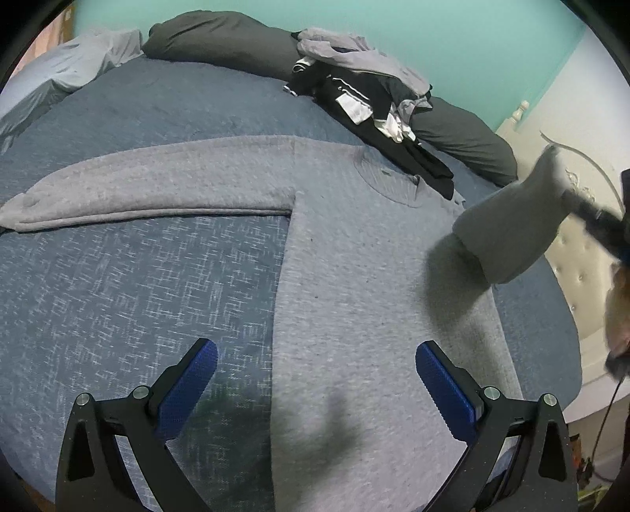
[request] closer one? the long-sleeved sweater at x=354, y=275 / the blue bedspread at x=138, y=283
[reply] The blue bedspread, it seems.
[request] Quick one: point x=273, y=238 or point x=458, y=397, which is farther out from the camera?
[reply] Point x=273, y=238 lies farther out.
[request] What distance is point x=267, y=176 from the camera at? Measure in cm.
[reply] I'd estimate 34.9 cm.
